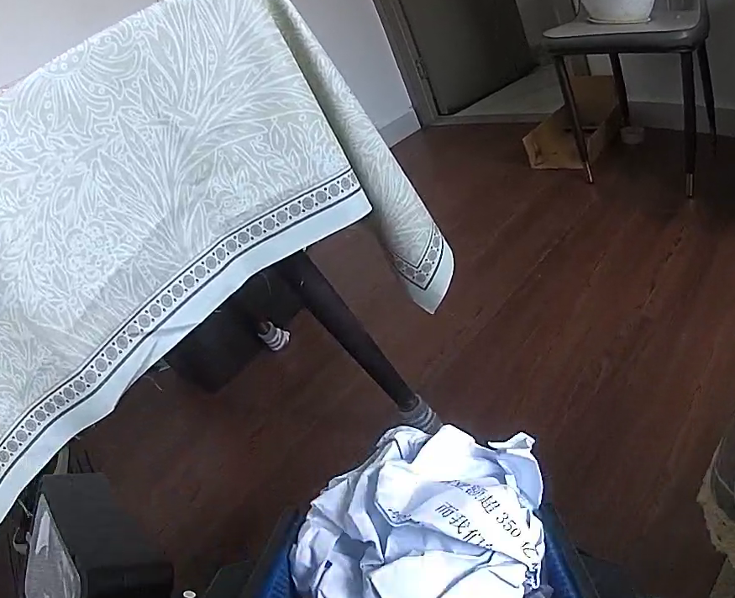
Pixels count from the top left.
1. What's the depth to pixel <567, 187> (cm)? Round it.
Around 135 cm
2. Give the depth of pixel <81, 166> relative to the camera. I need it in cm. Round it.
Around 37 cm
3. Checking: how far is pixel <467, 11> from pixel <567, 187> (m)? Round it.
Around 1.44 m
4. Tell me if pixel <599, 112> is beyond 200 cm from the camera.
No
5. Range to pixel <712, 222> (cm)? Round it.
Around 99 cm
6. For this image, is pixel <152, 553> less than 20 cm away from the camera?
Yes
